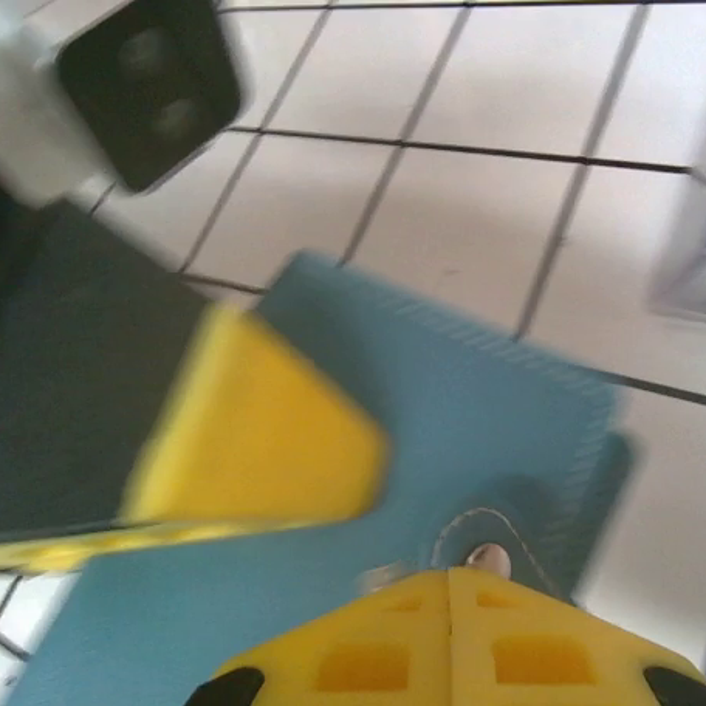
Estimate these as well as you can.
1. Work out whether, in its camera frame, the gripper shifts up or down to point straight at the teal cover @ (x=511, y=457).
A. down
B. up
B
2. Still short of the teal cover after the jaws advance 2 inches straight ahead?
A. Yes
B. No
B
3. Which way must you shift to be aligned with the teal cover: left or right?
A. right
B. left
A
